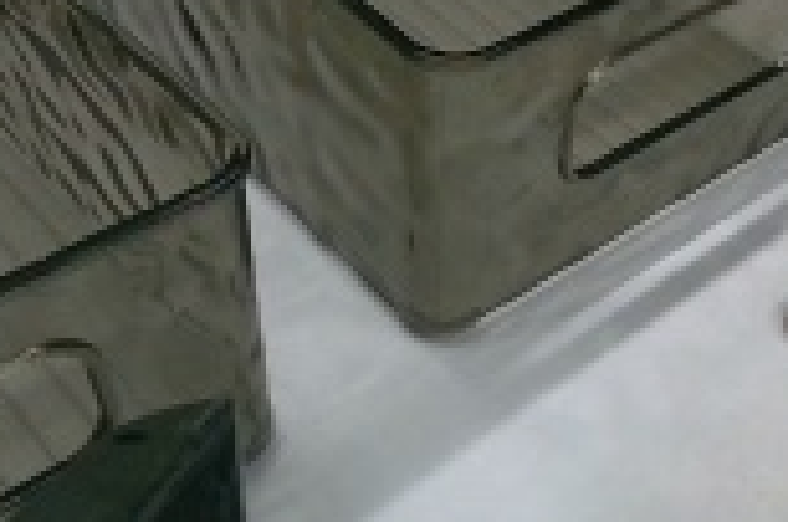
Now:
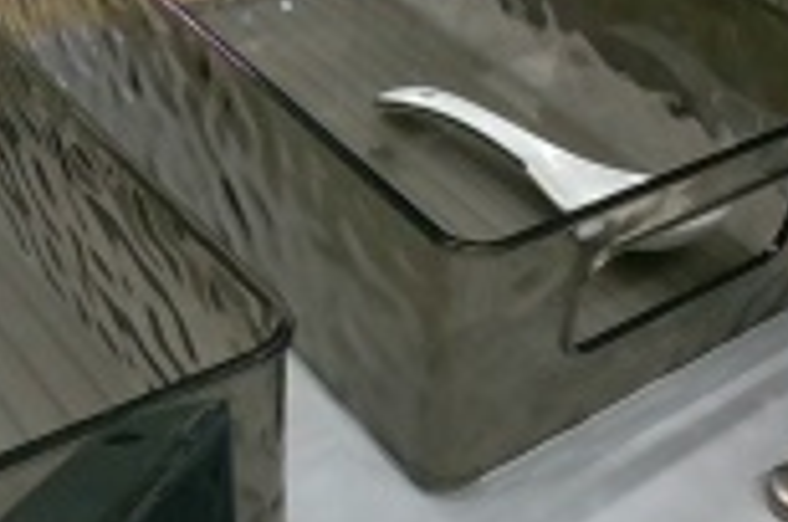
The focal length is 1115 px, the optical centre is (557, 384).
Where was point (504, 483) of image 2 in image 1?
[504, 324]
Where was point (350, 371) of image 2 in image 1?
[332, 211]
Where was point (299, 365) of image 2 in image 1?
[275, 205]
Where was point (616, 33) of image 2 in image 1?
out of view
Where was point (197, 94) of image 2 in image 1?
out of view
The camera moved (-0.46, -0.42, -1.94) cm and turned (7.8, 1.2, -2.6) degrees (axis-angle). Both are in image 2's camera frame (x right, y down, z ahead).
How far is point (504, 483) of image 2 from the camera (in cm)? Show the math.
Match in image 1: (504, 324)
Lens distortion: small
With the camera's turn undone = (504, 324) rotated by (-7.8, -1.2, 2.6) degrees = (480, 473)
Shift in x = 480 - 504 = -24 px
Pixels from centre = 480 - 557 = -77 px
Depth = (focal length · move right - pixels from centre · move ahead) / shift = (1115 · (-0.46) - (-77) · (-1.94)) / (-24) = (-512.9 - 149.38) / (-24) = -662.28 / (-24) = 27.6 cm
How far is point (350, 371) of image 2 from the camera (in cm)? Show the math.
Match in image 1: (332, 211)
Lens distortion: small
With the camera's turn undone = (332, 211) rotated by (-7.8, -1.2, 2.6) degrees = (315, 353)
Shift in x = 315 - 350 = -35 px
Pixels from centre = 315 - 557 = -242 px
Depth = (focal length · move right - pixels from centre · move ahead) / shift = (1115 · (-0.46) - (-242) · (-1.94)) / (-35) = (-512.9 - 469.48) / (-35) = -982.38 / (-35) = 28.1 cm
